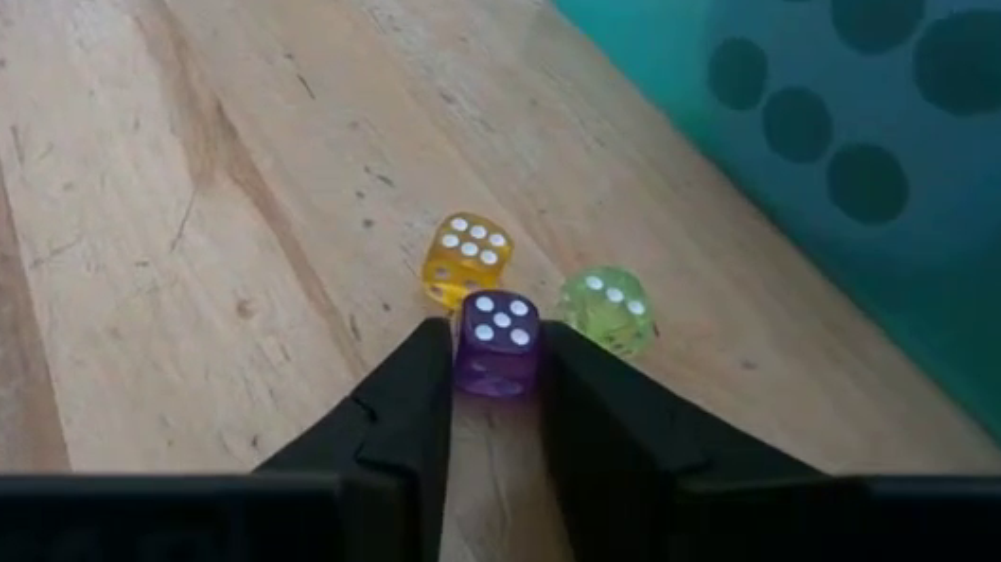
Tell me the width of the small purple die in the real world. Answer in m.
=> roughly 0.012m
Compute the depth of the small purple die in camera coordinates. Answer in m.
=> roughly 0.093m
